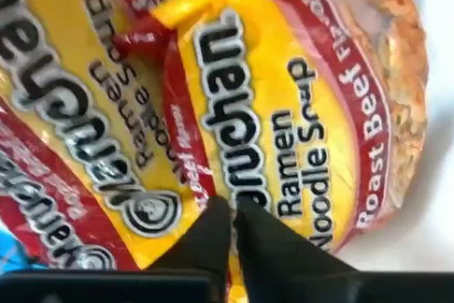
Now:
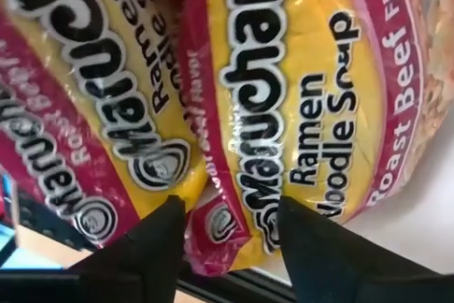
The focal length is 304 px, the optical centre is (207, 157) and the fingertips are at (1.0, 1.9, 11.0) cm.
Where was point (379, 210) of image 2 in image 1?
[379, 235]
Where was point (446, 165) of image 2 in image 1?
[440, 184]
